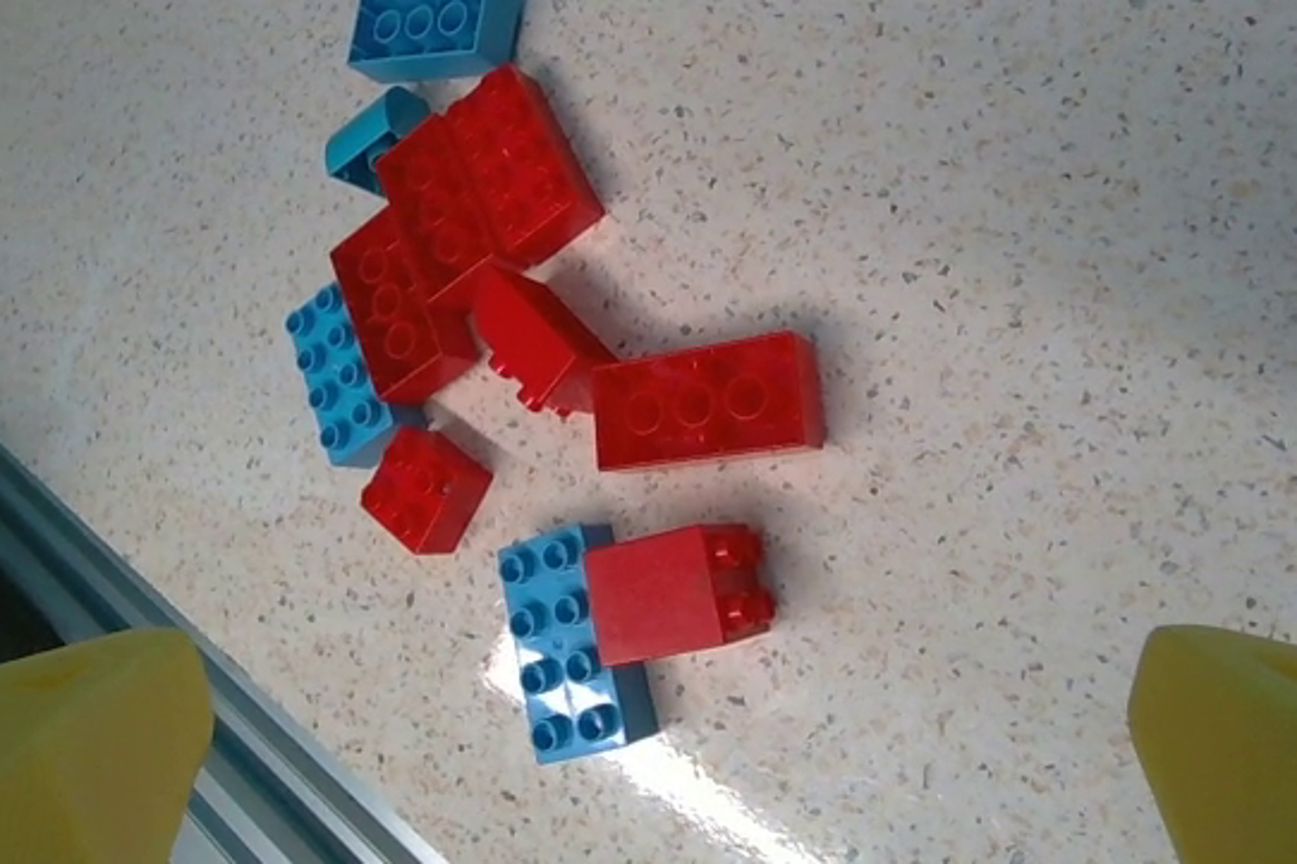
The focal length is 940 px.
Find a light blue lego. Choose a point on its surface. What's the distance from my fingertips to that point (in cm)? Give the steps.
Where the fingertips would meet: pixel (665, 673), depth ~ 9.3 cm
Light blue lego: pixel (587, 709), depth ~ 26.4 cm
Forward = object depth - fingertip depth = 26.4 - 9.3 = 17.1 cm
Right of the fingertips ~ -2.0 cm
Down from the fingertips ~ 7.4 cm
Total distance = sqrt(forward**2 + right**2 + down**2) = sqrt(17.1**2 + (-2.0)**2 + 7.4**2) = 18.7 cm
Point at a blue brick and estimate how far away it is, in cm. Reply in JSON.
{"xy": [357, 424], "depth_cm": 32.3}
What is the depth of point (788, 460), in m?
0.273
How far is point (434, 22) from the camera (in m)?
0.344
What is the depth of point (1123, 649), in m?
0.225
